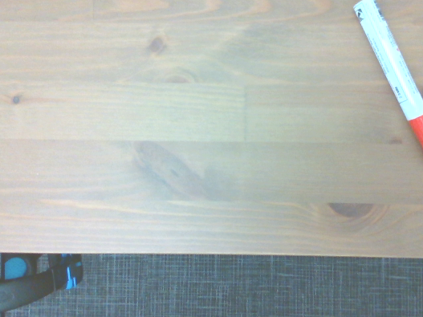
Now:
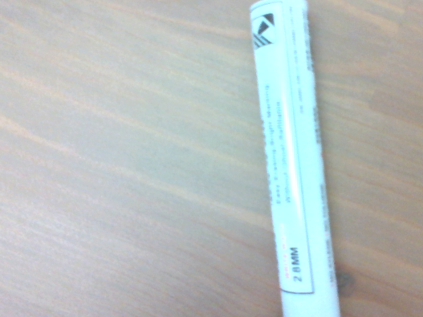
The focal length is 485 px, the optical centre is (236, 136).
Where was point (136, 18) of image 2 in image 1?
[313, 24]
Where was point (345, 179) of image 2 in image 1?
[414, 54]
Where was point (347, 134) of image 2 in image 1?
[408, 38]
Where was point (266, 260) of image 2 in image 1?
[395, 95]
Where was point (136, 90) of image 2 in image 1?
[322, 51]
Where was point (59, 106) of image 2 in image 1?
[297, 67]
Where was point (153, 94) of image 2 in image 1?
[330, 50]
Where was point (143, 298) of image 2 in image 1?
[355, 125]
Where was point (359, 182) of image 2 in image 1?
[419, 54]
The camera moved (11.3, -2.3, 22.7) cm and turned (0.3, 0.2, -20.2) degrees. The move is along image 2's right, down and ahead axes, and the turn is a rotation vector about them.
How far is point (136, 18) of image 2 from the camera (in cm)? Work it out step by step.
In image 1: (313, 24)
Lens distortion: small
Without the rotation = (313, 24) rotated by (-0.3, -0.2, 20.2) degrees = (345, 60)
Parallax in x = 345 - 136 = 209 px
Pixels from centre = 345 - 236 = 109 px
Depth = (focal length · move right - pixels from centre · move ahead) / parallax = (485 · 11.3 - 109 · 22.7) / 209 = (5480.5 - 2474.3) / 209 = 3006.2 / 209 = 14.4 cm
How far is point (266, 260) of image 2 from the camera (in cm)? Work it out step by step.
In image 1: (395, 95)
Lens distortion: small
Without the rotation = (395, 95) rotated by (-0.3, -0.2, 20.2) degrees = (397, 155)
Parallax in x = 397 - 266 = 131 px
Pixels from centre = 397 - 236 = 161 px
Depth = (focal length · move right - pixels from centre · move ahead) / parallax = (485 · 11.3 - 161 · 22.7) / 131 = (5480.5 - 3654.7) / 131 = 1825.8 / 131 = 13.9 cm
